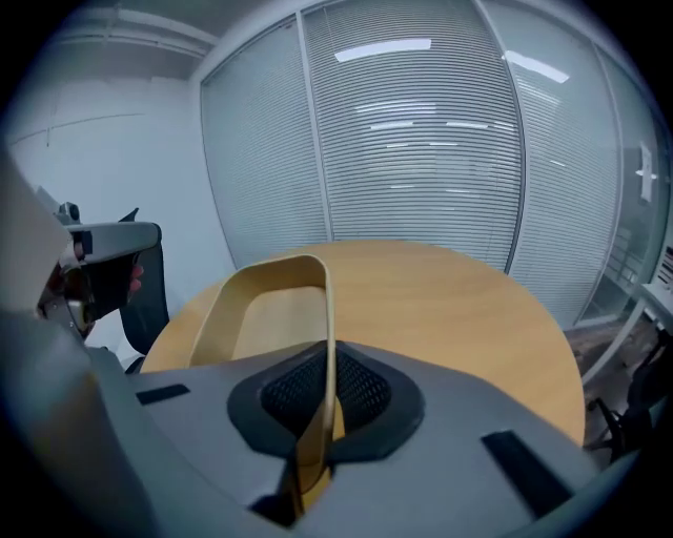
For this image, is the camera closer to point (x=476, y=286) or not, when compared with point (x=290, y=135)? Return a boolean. true
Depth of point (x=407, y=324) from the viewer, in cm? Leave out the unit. 28.1
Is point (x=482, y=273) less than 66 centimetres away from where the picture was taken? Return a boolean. true
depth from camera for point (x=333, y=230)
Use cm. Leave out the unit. 95.2
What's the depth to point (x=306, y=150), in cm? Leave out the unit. 78.0
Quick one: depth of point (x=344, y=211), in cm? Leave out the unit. 87.7
